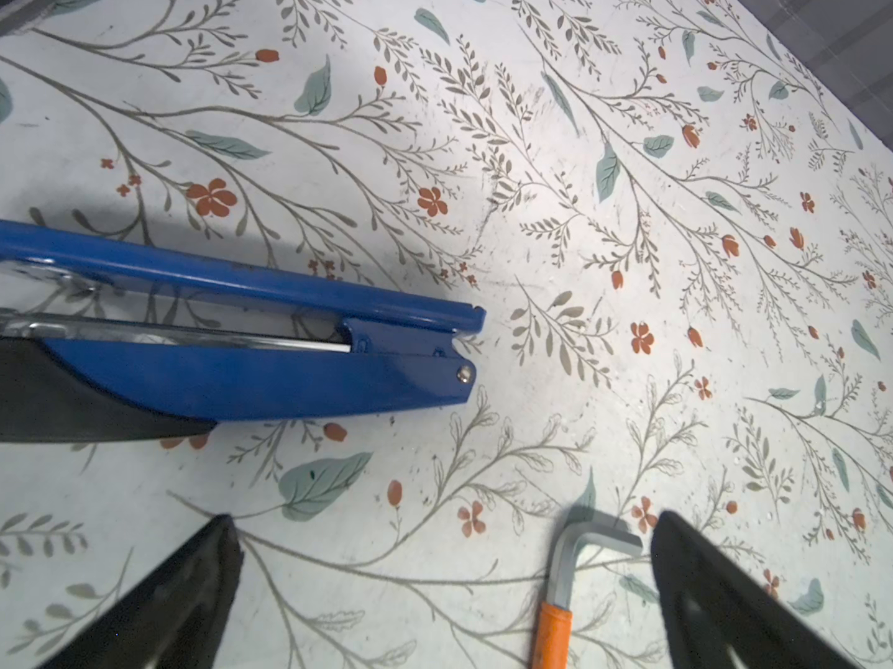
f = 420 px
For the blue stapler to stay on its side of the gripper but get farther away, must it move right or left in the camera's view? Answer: Left.
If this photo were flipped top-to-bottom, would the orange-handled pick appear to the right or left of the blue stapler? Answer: Right.
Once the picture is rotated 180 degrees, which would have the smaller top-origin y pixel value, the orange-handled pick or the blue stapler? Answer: The orange-handled pick.
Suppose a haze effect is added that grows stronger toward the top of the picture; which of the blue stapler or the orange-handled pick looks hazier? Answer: The blue stapler.
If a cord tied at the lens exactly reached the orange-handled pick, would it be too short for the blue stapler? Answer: No.
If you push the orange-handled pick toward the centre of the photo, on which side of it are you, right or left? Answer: Right.
